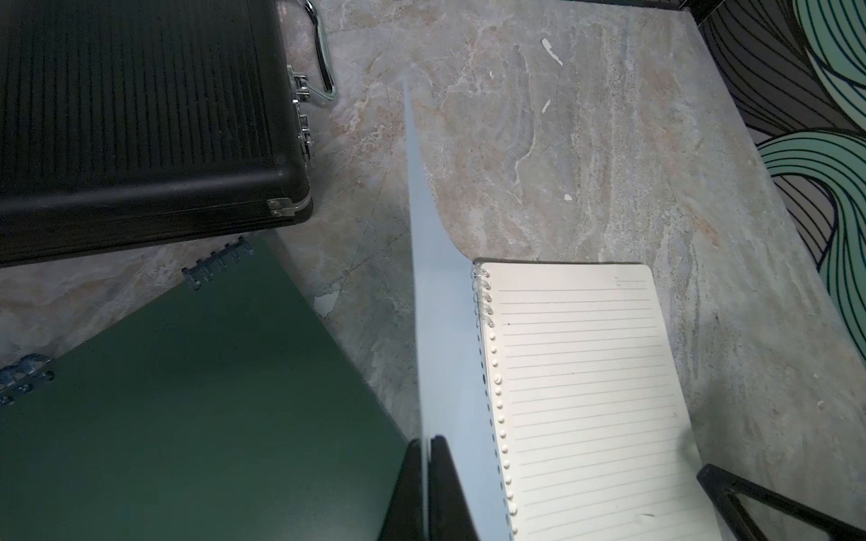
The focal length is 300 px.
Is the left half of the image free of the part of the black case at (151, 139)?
No.
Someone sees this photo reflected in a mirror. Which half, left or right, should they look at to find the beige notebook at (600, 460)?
Left.
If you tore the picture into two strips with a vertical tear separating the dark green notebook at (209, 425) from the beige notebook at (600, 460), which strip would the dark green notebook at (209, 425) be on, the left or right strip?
Left.
